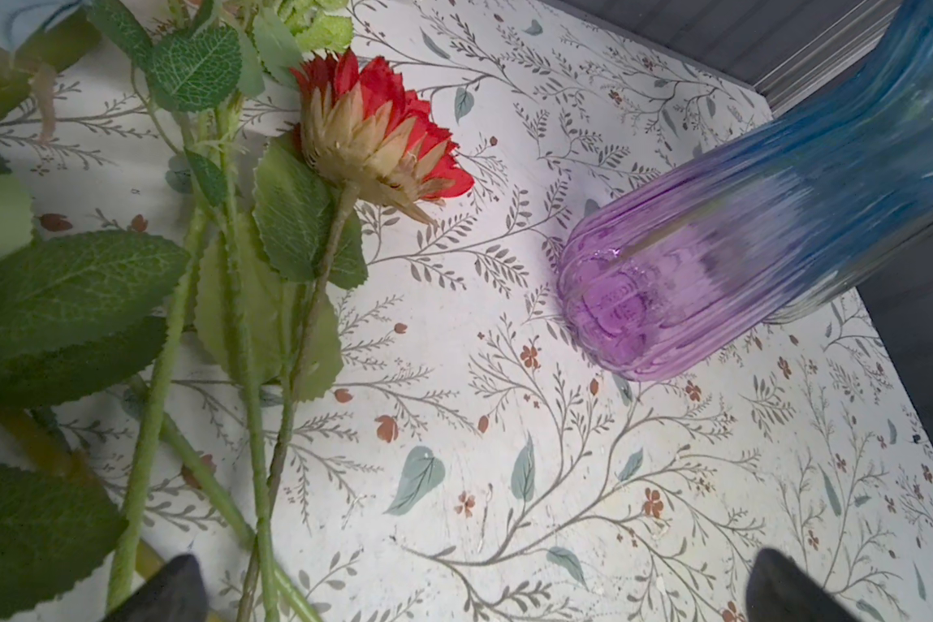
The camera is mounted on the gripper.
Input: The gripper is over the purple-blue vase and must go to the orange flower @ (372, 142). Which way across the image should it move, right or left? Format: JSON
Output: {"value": "left"}
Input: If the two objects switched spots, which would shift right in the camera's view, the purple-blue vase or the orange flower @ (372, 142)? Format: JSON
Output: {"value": "the orange flower"}
